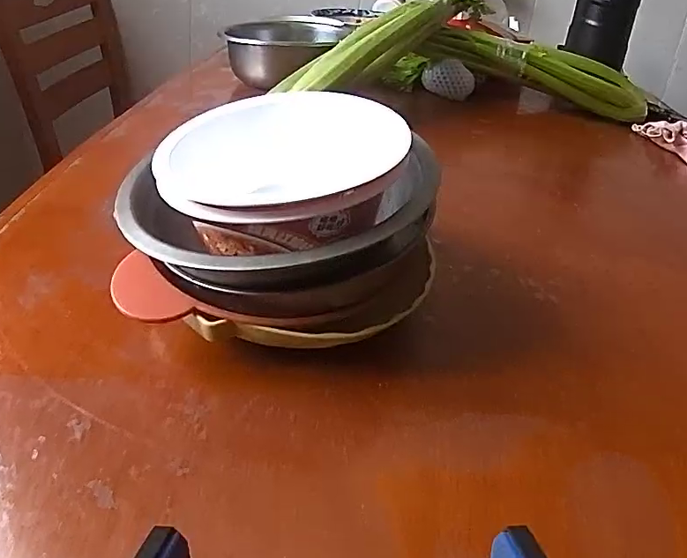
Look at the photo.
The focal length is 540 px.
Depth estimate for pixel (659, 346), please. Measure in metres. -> 0.285 metres.
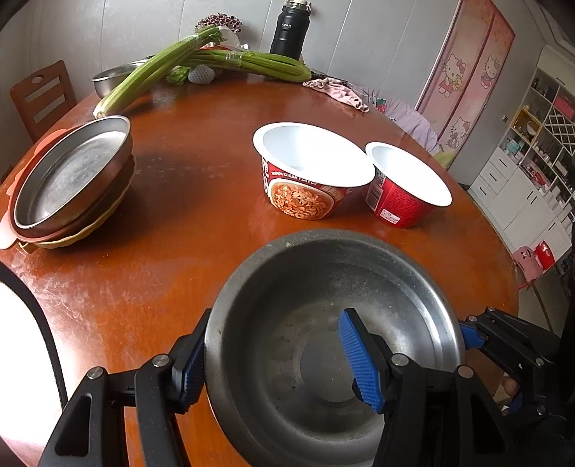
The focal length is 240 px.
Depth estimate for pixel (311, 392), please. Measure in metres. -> 0.115 metres.
